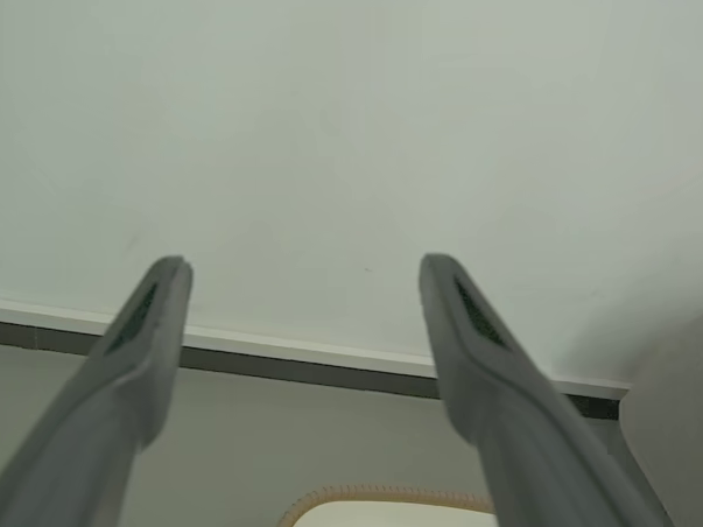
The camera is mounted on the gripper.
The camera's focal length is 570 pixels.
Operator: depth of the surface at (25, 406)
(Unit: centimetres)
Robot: 63 centimetres
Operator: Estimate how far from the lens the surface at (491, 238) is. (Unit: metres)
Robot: 0.70 metres
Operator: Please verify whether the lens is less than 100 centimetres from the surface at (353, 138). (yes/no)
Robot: yes
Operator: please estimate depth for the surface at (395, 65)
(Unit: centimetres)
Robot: 56 centimetres
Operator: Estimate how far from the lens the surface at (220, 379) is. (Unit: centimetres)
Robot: 75 centimetres
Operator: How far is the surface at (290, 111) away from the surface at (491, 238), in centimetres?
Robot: 29 centimetres
